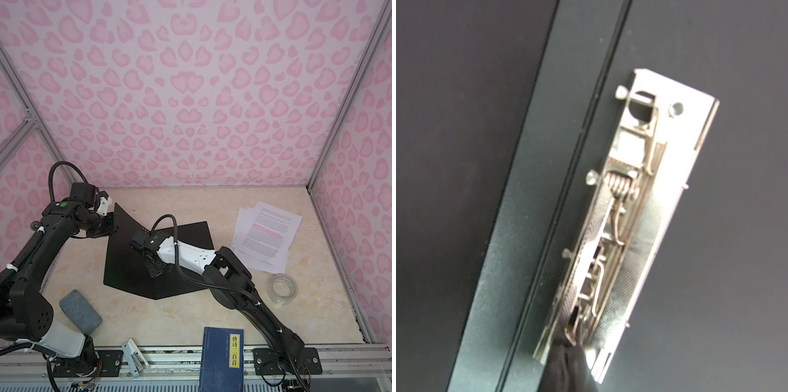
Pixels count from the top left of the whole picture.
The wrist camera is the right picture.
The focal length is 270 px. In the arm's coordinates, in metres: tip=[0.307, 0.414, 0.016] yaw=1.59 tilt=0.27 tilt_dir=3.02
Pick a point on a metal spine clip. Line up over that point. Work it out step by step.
Metal spine clip: pixel (637, 215)
Where the gripper would land: (561, 344)
Gap right in the image: about 0.024 m
Gap up in the image: about 0.048 m
Image right, in the arm's axes = (cos(yaw), sin(yaw)) = (cos(1.59), sin(1.59)) = (-0.019, 1.000)
Image up, in the arm's axes = (-sin(yaw), cos(yaw)) = (-1.000, -0.019)
Move = gap right * image right + gap up * image up = 0.024 * (-0.019, 1.000) + 0.048 * (-1.000, -0.019) = (-0.048, 0.023) m
New position = tip + move = (0.307, 0.414) + (-0.048, 0.023) = (0.259, 0.437) m
Distance to move = sqrt((-0.048)^2 + 0.023^2) = 0.053 m
Lined up already (within 0.02 m)? 0.053 >= 0.02, so no
